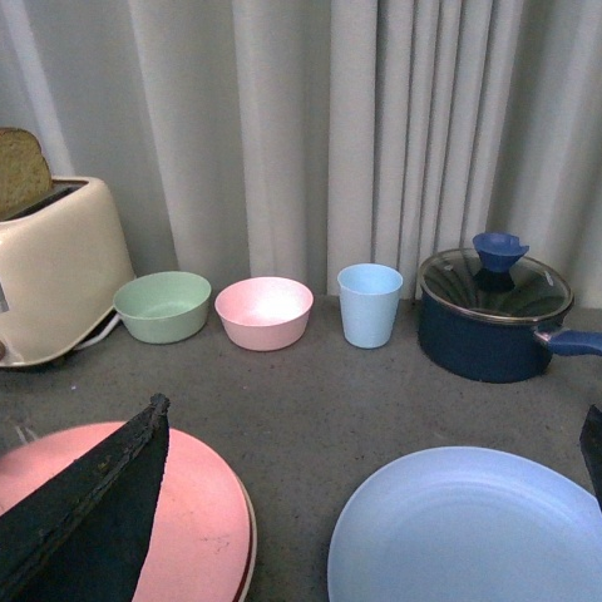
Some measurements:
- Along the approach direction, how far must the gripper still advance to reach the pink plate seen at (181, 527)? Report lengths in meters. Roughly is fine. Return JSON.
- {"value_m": 0.16}
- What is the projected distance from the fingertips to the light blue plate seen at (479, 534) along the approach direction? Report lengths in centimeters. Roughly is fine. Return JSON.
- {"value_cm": 17}
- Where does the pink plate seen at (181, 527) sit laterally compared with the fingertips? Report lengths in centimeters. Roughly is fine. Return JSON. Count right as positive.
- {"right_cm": -12}
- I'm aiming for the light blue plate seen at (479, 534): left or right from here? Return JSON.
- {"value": "right"}
